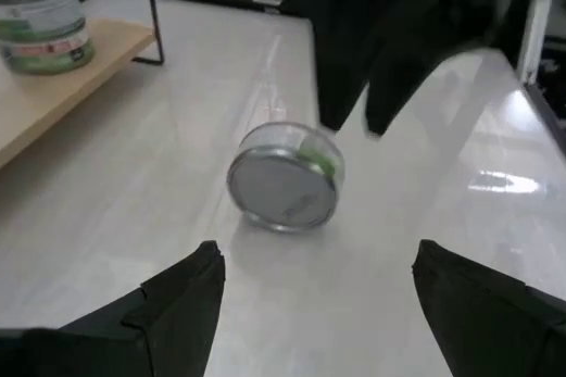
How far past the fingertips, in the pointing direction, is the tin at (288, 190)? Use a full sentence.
The along-axis distance from the fingertips to the tin works out to 14.5 cm.

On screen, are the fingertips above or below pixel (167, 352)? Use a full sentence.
The fingertips appear above pixel (167, 352) in the 2D image.

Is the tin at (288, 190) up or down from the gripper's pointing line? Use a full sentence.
In the tool frame, pointing straight at the tin at (288, 190) requires the gripper to move down.

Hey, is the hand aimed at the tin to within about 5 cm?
yes

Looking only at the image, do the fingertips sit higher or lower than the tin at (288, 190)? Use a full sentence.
The fingertips are lower in the image.

